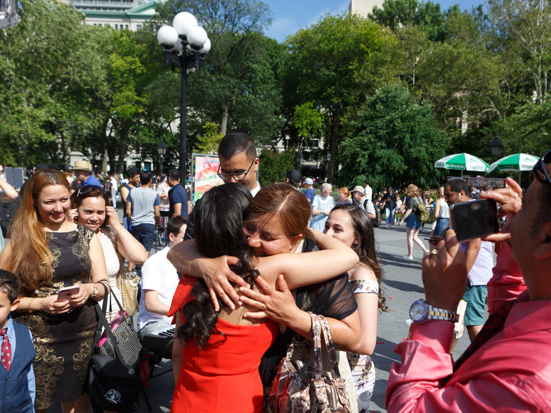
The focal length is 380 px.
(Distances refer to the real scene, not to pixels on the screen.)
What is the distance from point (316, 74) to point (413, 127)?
43.5 feet

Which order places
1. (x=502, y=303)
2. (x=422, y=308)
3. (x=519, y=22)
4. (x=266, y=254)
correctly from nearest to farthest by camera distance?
1. (x=422, y=308)
2. (x=266, y=254)
3. (x=502, y=303)
4. (x=519, y=22)

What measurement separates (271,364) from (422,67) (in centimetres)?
3043

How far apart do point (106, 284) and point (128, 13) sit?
280 ft

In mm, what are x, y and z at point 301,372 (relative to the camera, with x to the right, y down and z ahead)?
(107, 675, 1558)

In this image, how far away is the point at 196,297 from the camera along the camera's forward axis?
1557 millimetres

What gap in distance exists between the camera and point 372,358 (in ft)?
13.9

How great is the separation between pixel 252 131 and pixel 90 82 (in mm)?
12098

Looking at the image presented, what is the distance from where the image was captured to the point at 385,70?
95.5 feet

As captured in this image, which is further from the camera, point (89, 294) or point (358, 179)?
point (358, 179)

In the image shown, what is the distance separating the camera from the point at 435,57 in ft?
88.3

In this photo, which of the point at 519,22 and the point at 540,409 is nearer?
the point at 540,409

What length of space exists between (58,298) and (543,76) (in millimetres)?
32860

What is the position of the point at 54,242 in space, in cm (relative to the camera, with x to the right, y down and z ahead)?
(-148, 24, 258)

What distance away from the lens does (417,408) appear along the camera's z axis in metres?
0.96

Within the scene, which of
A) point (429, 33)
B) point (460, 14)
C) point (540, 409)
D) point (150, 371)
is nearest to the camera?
point (540, 409)

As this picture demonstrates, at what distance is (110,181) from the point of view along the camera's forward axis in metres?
17.9

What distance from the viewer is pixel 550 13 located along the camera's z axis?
24229mm

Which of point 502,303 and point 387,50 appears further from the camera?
point 387,50

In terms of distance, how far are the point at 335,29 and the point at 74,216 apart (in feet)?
114

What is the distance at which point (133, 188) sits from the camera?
9.12m

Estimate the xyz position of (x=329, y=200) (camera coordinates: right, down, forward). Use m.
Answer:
(1.29, -0.15, 9.09)

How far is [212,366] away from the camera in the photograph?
154 cm
